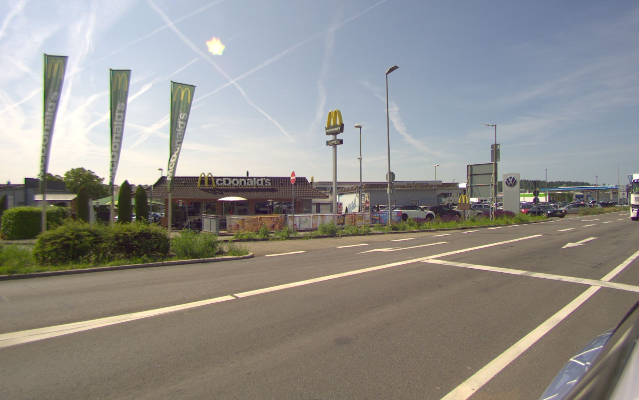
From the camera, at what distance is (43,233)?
8274 mm

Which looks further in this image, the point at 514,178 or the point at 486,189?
the point at 514,178

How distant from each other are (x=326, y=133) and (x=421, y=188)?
567 inches

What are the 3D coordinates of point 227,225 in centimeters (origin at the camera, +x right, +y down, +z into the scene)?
(-493, 157, 1865)

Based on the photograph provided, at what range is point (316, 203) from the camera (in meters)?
65.4

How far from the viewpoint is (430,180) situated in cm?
4285

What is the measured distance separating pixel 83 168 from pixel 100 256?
86308 mm

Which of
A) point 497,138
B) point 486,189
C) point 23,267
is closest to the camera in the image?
point 23,267

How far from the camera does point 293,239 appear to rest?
49.4 feet

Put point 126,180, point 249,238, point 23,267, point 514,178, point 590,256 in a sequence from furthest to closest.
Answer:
point 514,178 → point 126,180 → point 249,238 → point 590,256 → point 23,267

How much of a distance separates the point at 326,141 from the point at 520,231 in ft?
102

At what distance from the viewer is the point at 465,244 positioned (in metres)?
11.8

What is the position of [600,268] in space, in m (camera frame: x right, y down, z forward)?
(6.18, 1.51, 7.15)

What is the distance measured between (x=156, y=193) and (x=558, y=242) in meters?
26.6

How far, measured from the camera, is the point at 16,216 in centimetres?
1684

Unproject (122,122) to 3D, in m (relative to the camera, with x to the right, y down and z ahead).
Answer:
(-10.63, -3.90, 18.21)

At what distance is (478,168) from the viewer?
25.0 metres

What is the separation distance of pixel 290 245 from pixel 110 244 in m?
5.76

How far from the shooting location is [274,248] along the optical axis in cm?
1153

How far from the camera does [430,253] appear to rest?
32.1ft

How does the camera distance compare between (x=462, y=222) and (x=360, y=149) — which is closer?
(x=462, y=222)

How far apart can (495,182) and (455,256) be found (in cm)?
1758
